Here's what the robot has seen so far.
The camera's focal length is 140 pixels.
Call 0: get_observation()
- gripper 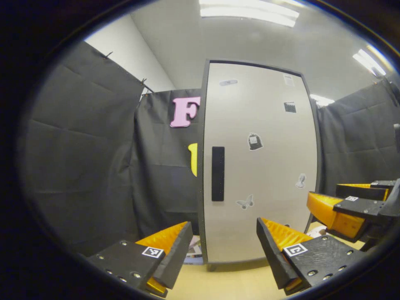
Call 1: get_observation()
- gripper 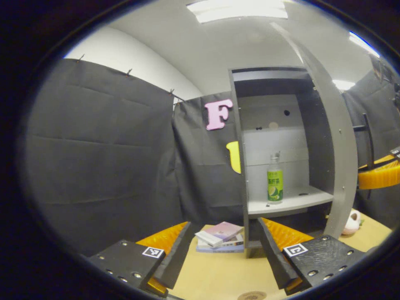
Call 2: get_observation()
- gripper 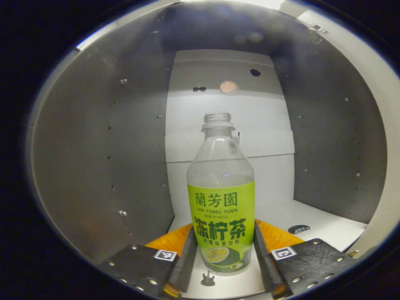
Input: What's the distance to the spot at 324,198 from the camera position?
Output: ~19.2 cm.
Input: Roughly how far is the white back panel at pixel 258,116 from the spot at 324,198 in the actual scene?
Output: ~31.4 cm.
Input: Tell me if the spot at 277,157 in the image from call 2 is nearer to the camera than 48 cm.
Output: Yes.
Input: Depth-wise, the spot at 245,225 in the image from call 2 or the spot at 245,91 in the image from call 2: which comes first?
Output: The spot at 245,225 in the image from call 2.
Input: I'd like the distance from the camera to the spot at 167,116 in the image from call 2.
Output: ~35.1 cm.
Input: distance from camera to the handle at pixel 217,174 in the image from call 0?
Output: ~35.9 cm.
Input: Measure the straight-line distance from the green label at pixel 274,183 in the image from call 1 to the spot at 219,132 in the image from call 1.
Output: ~83.3 cm.
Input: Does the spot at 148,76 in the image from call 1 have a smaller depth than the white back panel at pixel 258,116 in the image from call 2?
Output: No.
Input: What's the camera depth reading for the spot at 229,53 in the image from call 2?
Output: ~36.5 cm.
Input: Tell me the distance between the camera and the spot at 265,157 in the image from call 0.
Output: ~35.0 cm.
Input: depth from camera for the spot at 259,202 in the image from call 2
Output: ~32.8 cm.
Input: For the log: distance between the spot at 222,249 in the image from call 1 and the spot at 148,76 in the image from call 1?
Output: ~219.7 cm.
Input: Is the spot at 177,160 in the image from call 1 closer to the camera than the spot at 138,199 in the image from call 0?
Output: No.
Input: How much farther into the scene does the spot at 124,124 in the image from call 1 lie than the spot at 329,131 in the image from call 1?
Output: ~55.7 cm.
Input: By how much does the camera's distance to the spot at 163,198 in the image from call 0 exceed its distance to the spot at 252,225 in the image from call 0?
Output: ~61.5 cm.
